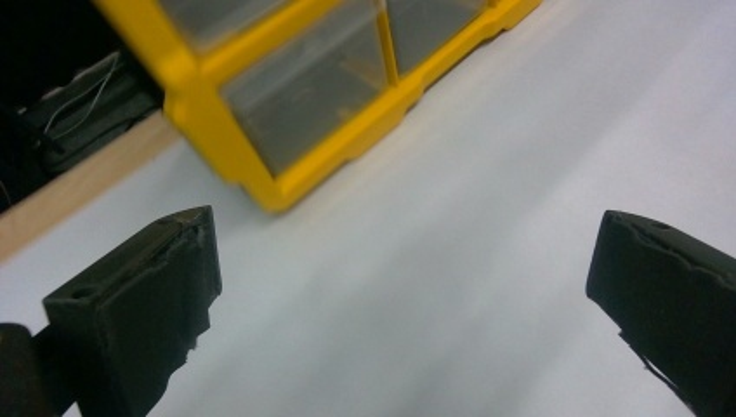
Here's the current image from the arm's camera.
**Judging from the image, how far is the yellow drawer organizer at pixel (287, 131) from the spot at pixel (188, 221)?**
A string stretched from the yellow drawer organizer at pixel (287, 131) to the spot at pixel (188, 221) would measure 0.17 m.

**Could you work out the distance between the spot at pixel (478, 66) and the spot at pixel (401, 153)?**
Measured in 3D, the distance from the spot at pixel (478, 66) to the spot at pixel (401, 153) is 0.11 m.

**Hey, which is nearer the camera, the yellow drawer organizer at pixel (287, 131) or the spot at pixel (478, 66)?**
Of the two, the yellow drawer organizer at pixel (287, 131) and the spot at pixel (478, 66), the one nearest the camera is the yellow drawer organizer at pixel (287, 131).

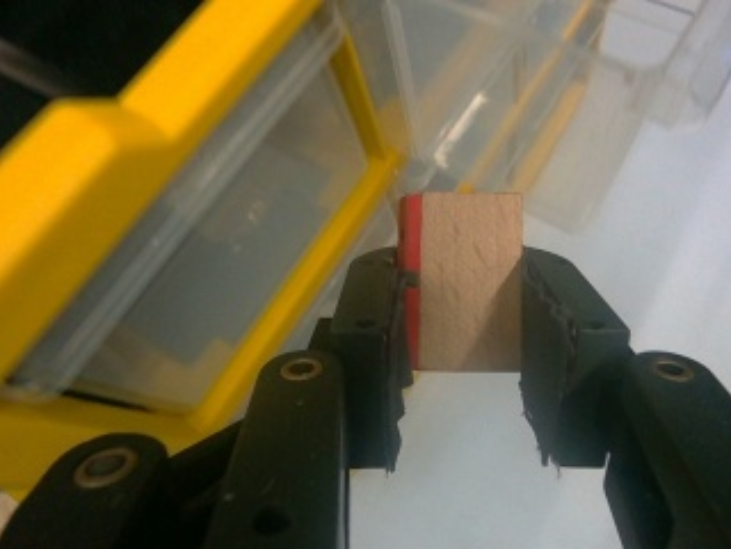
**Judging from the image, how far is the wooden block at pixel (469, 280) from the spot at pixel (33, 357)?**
A string stretched from the wooden block at pixel (469, 280) to the spot at pixel (33, 357) would measure 0.10 m.

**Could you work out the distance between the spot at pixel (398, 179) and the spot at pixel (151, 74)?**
Measured in 3D, the distance from the spot at pixel (398, 179) to the spot at pixel (151, 74) is 0.11 m.

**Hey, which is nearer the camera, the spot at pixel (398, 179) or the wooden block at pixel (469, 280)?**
Of the two, the spot at pixel (398, 179) and the wooden block at pixel (469, 280), the one nearest the camera is the wooden block at pixel (469, 280).

